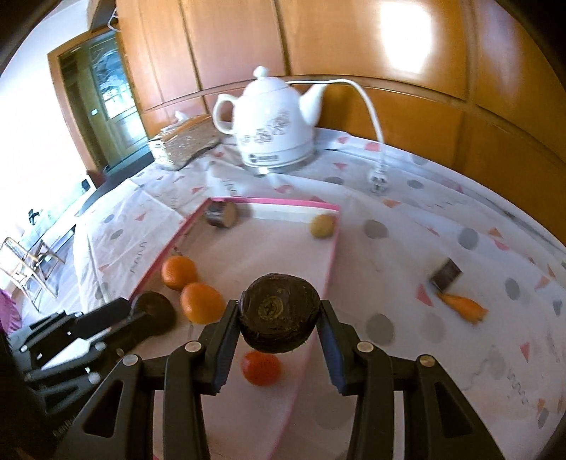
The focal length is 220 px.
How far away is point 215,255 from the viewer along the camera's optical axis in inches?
9.95

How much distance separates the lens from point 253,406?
136mm

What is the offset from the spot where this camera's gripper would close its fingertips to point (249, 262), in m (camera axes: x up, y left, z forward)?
(0.019, 0.033, 0.108)

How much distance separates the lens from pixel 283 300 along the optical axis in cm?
10.7

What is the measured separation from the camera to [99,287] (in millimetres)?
246

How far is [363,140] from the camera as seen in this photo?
0.355m

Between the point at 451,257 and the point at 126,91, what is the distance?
4850mm

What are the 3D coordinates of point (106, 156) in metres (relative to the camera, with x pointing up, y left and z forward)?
(1.584, 3.027, 2.700)

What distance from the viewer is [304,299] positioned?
10.7 centimetres

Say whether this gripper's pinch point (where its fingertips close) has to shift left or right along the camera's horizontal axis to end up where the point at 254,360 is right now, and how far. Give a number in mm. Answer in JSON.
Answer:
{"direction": "left", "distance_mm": 19}

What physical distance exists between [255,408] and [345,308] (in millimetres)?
116

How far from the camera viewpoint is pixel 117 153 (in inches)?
112.29

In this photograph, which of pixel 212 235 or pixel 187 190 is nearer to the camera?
pixel 212 235

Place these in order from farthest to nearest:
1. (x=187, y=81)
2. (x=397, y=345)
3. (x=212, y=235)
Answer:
(x=187, y=81) → (x=212, y=235) → (x=397, y=345)

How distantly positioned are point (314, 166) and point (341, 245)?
0.661ft

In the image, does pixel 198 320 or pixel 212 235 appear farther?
pixel 212 235

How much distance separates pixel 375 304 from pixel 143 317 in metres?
0.191

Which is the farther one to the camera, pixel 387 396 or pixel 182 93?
pixel 182 93

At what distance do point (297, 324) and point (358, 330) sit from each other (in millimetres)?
98

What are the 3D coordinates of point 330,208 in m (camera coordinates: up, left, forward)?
(0.043, -0.059, 0.239)

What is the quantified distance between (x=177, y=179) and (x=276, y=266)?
14.19 inches

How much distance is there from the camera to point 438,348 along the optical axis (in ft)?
0.462

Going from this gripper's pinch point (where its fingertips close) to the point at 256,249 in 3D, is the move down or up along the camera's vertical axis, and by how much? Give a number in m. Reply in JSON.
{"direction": "up", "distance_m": 0.034}

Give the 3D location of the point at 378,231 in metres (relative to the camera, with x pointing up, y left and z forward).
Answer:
(0.017, -0.116, 0.234)

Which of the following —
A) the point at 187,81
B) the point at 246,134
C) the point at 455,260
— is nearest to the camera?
the point at 455,260

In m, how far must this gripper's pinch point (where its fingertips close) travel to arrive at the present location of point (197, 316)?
0.085

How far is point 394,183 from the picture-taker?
309mm
